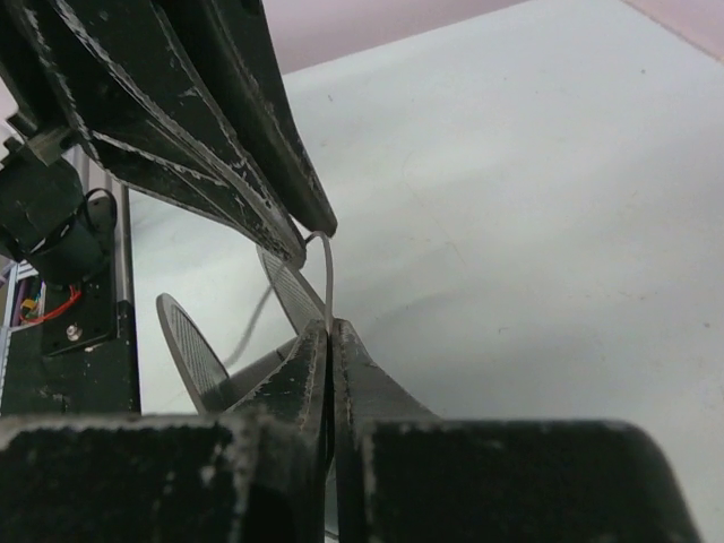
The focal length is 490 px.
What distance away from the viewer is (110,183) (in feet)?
1.870

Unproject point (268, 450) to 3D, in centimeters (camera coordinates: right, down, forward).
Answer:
(-0.7, 1.3, 3.5)

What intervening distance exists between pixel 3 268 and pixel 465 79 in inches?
22.94

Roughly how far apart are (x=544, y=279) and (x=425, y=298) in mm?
104

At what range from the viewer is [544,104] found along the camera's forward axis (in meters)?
0.576

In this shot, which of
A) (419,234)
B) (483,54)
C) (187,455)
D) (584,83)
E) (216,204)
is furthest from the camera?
(483,54)

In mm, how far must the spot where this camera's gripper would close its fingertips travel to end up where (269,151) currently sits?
58

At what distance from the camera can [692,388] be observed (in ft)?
1.206

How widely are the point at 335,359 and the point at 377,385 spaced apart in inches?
0.71

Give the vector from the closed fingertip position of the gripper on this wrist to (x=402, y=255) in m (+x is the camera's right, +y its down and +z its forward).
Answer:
(0.047, -0.033, 0.317)

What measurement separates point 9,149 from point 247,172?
1.134 feet

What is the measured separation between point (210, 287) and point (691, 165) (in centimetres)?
48.8

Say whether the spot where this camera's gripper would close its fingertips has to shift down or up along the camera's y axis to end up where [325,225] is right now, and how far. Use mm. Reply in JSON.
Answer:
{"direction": "up", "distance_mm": 34}

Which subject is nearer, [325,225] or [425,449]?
[425,449]

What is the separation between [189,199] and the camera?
0.556 feet

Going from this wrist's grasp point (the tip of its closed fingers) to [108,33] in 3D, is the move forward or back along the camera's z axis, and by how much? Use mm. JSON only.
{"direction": "back", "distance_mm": 41}

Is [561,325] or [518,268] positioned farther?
[518,268]

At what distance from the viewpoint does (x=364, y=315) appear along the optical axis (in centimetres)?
43.2

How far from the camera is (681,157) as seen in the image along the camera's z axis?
1.658 ft

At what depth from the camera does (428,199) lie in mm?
506

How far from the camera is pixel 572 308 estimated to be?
0.416 meters

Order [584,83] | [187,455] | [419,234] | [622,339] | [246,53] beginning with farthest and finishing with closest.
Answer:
[584,83] > [419,234] > [622,339] > [246,53] > [187,455]

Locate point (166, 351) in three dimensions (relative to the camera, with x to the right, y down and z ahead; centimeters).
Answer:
(-17.7, 7.2, 43.0)

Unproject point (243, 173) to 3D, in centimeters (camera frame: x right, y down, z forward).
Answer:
(-3.5, -2.9, 14.2)

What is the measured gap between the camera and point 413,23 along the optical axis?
2.441 ft

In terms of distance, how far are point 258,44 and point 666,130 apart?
20.95 inches
